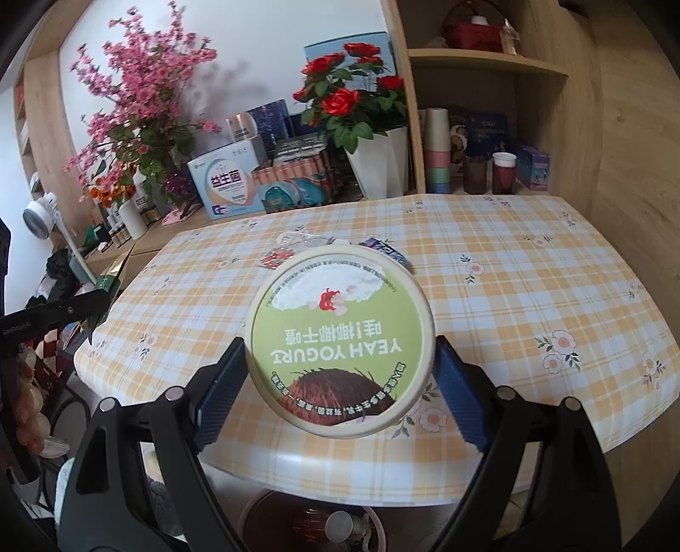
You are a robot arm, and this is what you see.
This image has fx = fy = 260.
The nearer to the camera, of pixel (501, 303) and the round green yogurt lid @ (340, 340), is the round green yogurt lid @ (340, 340).
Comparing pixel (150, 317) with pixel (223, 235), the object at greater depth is pixel (223, 235).
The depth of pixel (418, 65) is 53.6 centimetres.
